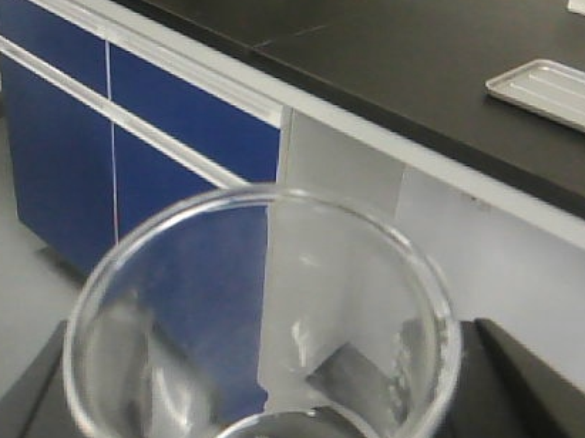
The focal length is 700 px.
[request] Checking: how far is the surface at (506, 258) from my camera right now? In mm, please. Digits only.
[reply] 1180
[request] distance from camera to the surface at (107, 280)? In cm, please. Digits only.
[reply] 10.9
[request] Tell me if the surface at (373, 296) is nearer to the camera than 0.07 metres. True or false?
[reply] False
